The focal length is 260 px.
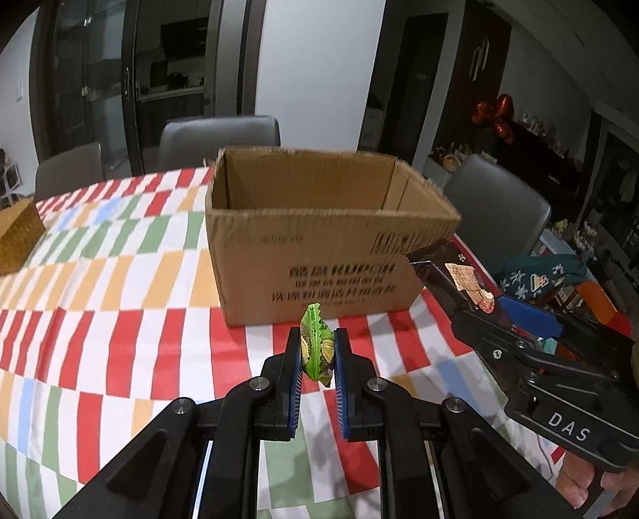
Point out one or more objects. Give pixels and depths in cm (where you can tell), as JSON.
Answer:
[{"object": "open cardboard box", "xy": [320, 254], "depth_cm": 21.6}, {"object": "wicker basket", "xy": [10, 241]}, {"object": "small green snack packet", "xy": [316, 347], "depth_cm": 10.5}, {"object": "chequered cloth", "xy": [111, 279], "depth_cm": 28.7}]

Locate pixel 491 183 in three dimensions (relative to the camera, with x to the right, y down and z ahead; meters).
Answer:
(0.555, -0.254, 0.672)

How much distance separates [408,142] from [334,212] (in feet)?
9.955

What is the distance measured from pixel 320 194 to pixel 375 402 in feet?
0.984

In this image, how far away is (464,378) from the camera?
252mm

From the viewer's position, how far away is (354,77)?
1.108m

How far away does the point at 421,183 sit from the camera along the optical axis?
283mm

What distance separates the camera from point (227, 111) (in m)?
1.243

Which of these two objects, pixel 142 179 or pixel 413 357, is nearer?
pixel 413 357

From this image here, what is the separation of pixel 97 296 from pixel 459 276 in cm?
42.0

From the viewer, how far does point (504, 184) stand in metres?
0.635

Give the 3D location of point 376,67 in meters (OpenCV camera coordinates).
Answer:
(0.793, -2.689, 2.785)

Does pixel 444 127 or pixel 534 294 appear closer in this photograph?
pixel 534 294

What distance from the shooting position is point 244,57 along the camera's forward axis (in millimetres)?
931

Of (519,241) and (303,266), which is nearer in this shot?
(303,266)

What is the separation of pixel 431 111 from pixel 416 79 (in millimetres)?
629

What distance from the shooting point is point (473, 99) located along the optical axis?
1.847 metres

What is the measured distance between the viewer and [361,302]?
0.925 ft
